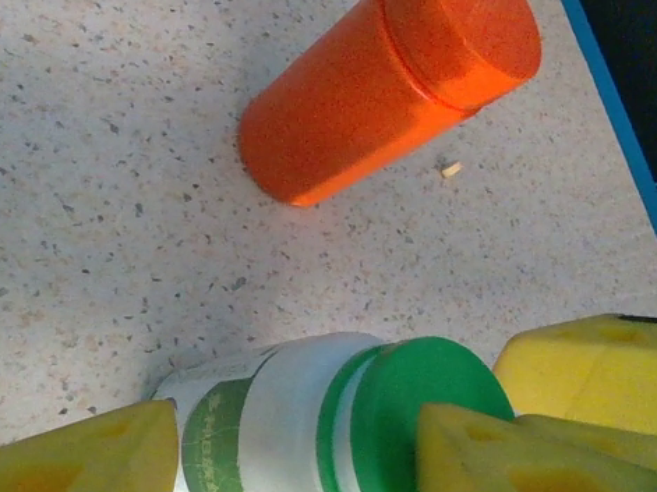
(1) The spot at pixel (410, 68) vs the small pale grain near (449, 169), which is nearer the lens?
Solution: spot at pixel (410, 68)
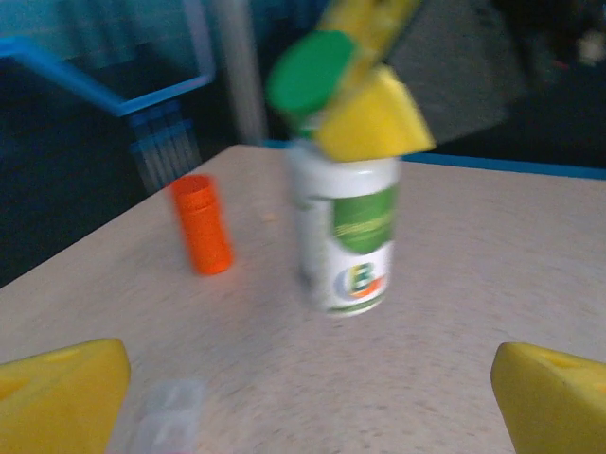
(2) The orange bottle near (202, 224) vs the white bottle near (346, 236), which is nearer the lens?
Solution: white bottle
